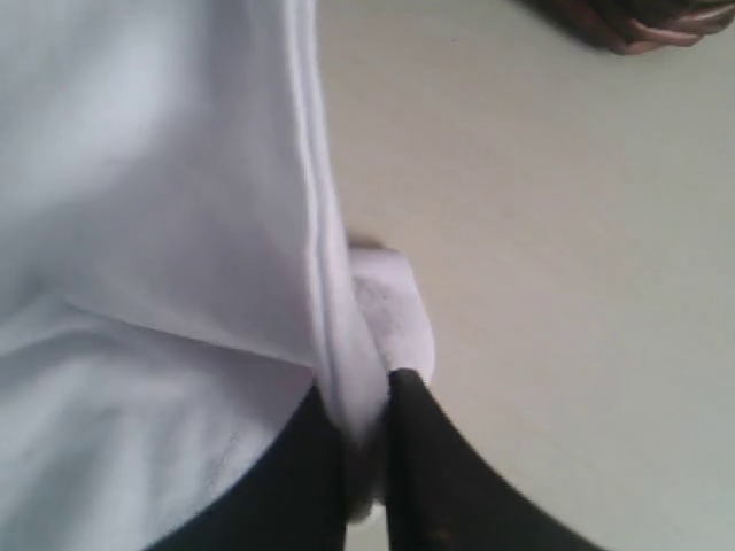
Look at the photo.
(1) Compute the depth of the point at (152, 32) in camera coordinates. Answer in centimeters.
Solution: 17.6 cm
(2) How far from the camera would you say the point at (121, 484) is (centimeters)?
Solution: 14.7 cm
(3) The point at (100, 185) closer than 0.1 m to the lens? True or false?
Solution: false
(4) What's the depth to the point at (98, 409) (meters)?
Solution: 0.151 m
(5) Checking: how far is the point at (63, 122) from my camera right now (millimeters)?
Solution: 166 mm
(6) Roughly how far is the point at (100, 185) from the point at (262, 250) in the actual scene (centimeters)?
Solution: 5.0 cm
